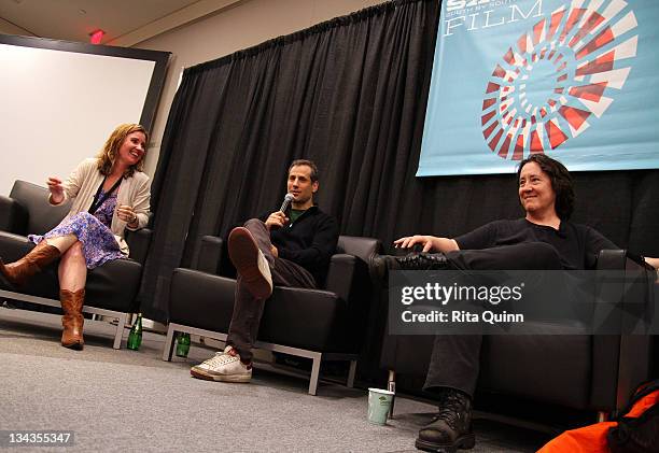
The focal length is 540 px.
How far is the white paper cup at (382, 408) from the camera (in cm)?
173.5
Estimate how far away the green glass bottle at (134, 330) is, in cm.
267.4
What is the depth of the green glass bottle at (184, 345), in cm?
273.8
